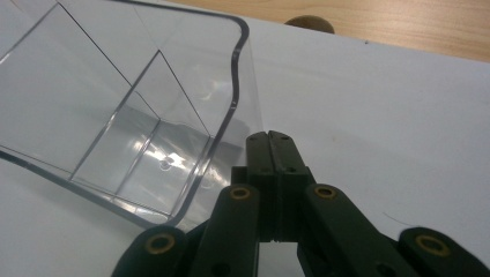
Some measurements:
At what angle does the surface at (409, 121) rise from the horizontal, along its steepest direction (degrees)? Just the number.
0
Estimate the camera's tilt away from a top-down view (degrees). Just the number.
28
